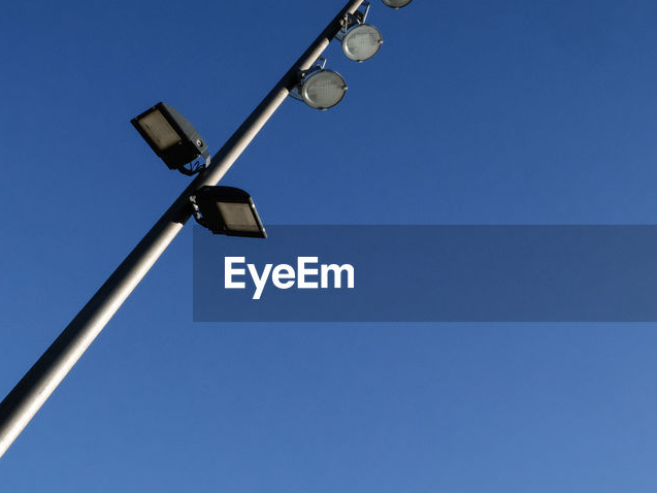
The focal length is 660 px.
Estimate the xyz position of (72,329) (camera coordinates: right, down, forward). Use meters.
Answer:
(-1.64, 0.53, 4.39)

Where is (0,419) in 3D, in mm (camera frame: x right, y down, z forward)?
(-1830, 962, 3840)

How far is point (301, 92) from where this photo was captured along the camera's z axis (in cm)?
659

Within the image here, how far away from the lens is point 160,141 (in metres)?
5.54

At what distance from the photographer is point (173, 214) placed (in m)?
5.13

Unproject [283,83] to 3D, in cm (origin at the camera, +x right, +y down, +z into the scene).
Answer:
(-46, -163, 671)

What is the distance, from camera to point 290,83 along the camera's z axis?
6698mm

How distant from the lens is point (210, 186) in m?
5.17

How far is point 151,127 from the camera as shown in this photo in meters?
5.49

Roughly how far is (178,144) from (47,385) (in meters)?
2.29

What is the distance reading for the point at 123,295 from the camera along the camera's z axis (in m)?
4.64

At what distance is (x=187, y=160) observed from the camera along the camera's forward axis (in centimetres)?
563

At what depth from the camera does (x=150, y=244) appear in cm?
498
